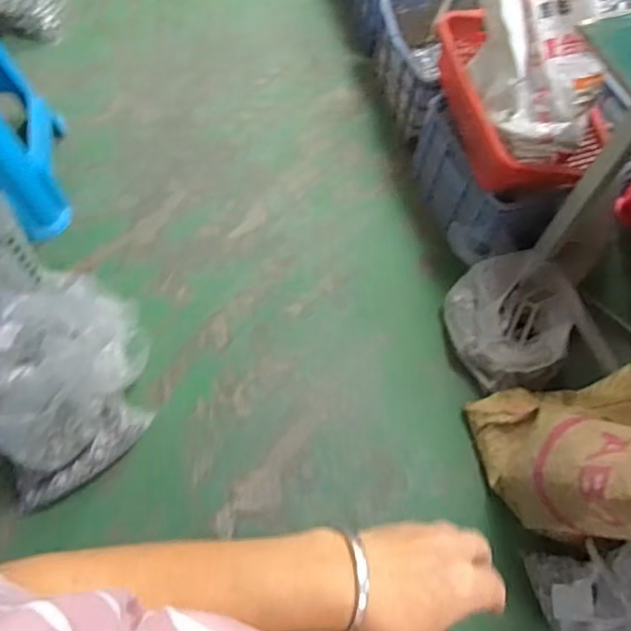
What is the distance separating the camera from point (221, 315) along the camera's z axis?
1.46m

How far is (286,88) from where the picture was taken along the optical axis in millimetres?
1694

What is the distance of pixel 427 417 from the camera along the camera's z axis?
1354mm

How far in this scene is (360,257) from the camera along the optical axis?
1.45m

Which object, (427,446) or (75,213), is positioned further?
(75,213)

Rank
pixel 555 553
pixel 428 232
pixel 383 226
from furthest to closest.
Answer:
1. pixel 428 232
2. pixel 383 226
3. pixel 555 553

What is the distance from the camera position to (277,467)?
1.34 m

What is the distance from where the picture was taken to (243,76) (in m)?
1.74

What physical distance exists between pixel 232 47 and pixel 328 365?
3.511 ft

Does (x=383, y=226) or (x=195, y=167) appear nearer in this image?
(x=383, y=226)

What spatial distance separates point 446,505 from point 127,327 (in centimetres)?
77.2

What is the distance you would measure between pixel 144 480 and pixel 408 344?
0.63 metres

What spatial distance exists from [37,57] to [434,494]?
1609 millimetres

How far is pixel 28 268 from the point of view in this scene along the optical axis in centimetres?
128.3

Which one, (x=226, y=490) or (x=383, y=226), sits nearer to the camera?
(x=226, y=490)

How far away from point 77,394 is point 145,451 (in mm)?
191

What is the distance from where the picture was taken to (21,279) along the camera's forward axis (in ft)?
4.14

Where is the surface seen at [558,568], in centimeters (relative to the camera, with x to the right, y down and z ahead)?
(47.3, 46.8, 122.8)

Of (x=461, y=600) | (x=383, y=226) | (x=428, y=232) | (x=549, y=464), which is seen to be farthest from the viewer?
(x=428, y=232)

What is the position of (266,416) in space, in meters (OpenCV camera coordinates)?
(-0.103, 0.204, 1.374)

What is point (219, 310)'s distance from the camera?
146.3 centimetres

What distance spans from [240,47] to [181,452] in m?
1.21

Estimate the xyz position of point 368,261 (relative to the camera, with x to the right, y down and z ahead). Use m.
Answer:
(0.133, -0.144, 1.448)
